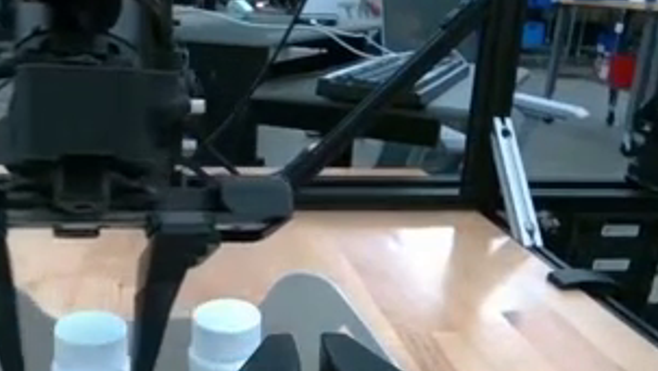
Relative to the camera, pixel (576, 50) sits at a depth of 459.6 cm.
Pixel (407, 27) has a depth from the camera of 189.6 cm.
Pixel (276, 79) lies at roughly 116.0 cm from the camera.
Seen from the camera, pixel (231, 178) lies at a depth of 29.6 cm.
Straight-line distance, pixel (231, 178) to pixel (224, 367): 10.3 cm.
